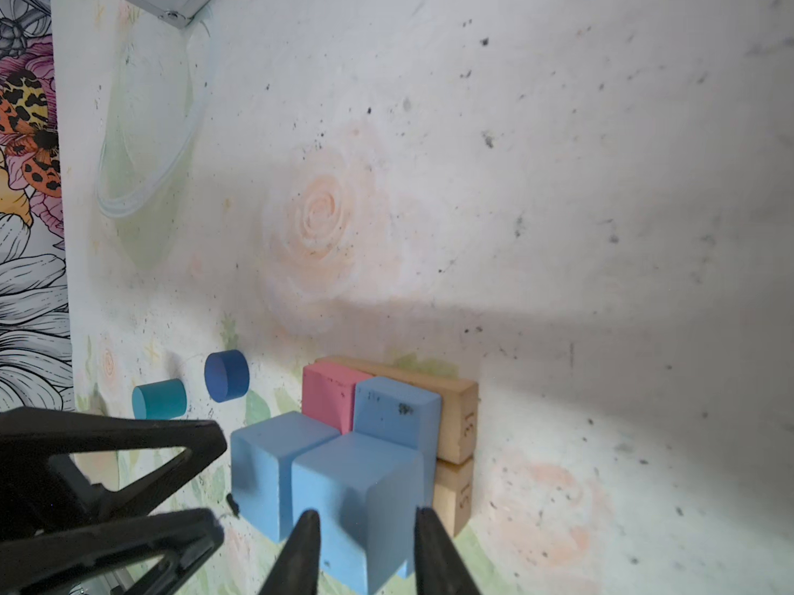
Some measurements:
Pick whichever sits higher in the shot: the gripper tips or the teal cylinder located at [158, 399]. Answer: In the shot, the teal cylinder located at [158, 399] appears higher than the gripper tips.
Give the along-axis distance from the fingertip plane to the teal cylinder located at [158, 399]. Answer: 16.6 cm from the fingertips.
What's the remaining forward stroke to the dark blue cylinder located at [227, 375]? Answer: 12.4 cm from the fingertips.
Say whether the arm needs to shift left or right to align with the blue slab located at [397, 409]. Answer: Hmm, right.
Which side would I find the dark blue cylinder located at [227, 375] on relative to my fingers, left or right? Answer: My answer: left.
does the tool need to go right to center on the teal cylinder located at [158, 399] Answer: no
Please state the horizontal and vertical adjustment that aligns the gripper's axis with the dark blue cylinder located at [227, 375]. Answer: It's 8.3 cm left and 4.0 cm down.
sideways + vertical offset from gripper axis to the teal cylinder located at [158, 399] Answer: The gripper should go 15.8 cm left and 8.9 cm down.
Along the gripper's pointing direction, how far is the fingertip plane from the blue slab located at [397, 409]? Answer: About 3.6 cm, forward only.
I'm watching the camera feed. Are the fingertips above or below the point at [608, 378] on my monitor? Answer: The fingertips appear below the point at [608, 378] in the frame.
